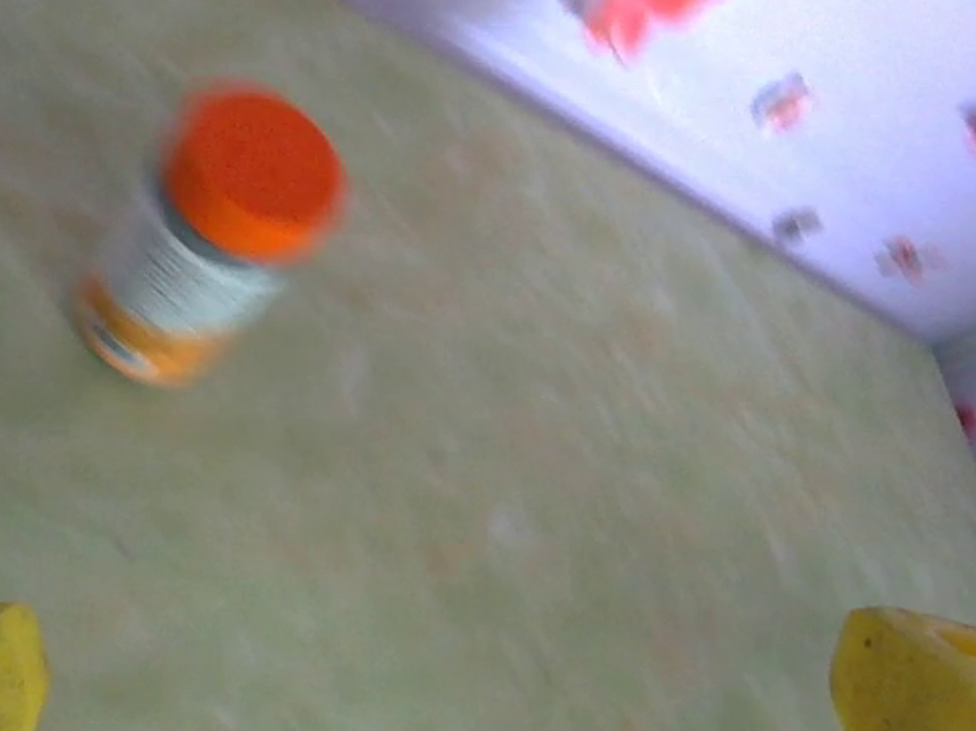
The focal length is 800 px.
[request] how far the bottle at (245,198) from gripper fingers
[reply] 6.0 in
